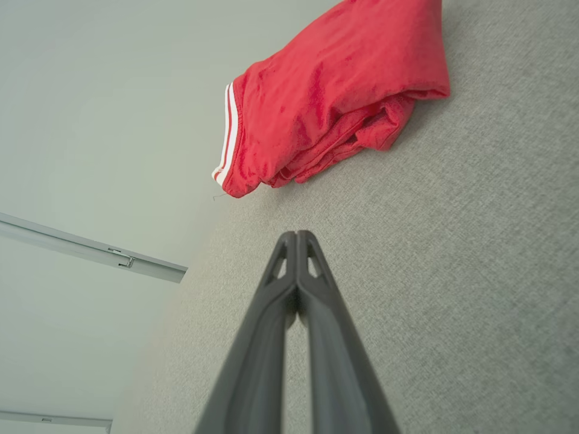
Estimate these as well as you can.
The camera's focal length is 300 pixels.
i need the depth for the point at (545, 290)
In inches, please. 4.4 in
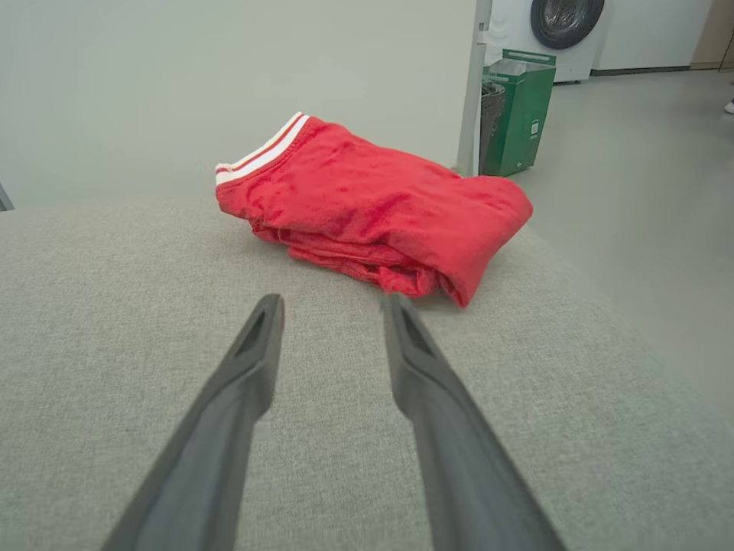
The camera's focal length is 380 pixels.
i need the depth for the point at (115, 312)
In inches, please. 9.3 in
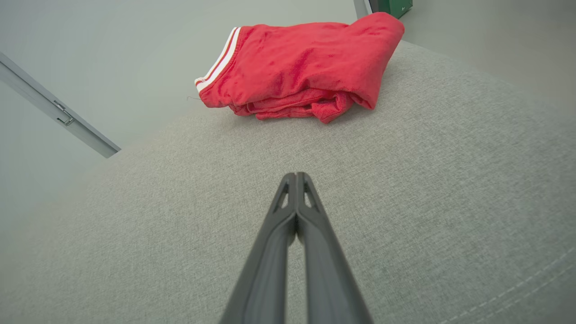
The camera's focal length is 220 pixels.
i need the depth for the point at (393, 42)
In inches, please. 8.7 in
